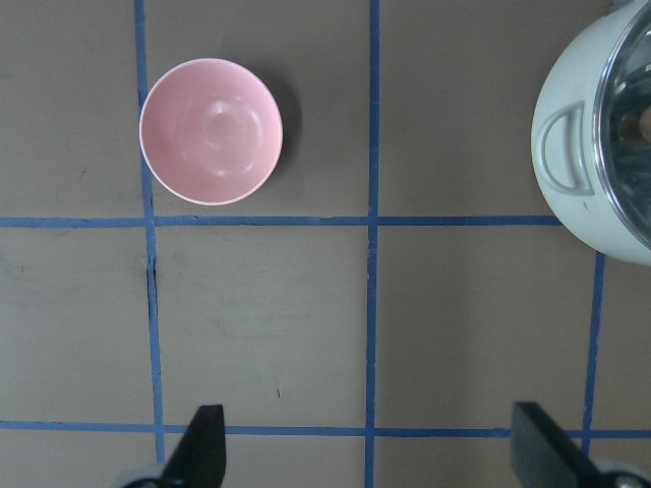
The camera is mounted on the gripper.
Seen from the camera, the spot at pixel (x=500, y=24) lies further off than the spot at pixel (x=624, y=205) by about 11 cm.
The range from the camera to the spot at pixel (x=464, y=23) is 47 cm.
Going straight from the spot at pixel (x=464, y=23) to the spot at pixel (x=326, y=321) covers 34 cm.
